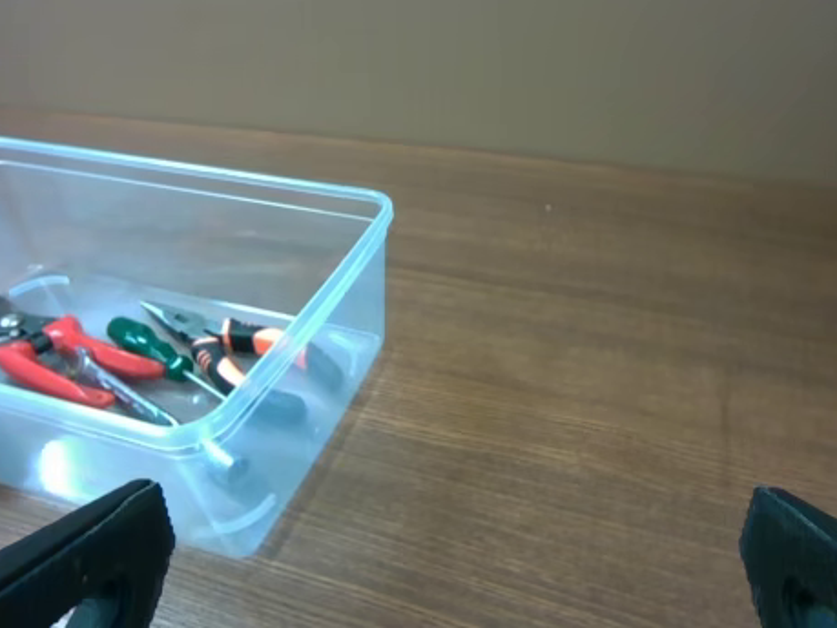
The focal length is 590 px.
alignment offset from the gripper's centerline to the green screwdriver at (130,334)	Left by 19.8 cm, then down by 9.7 cm
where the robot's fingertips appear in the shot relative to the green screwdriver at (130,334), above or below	Below
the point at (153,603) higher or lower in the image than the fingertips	Lower
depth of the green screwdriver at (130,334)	35.6 cm
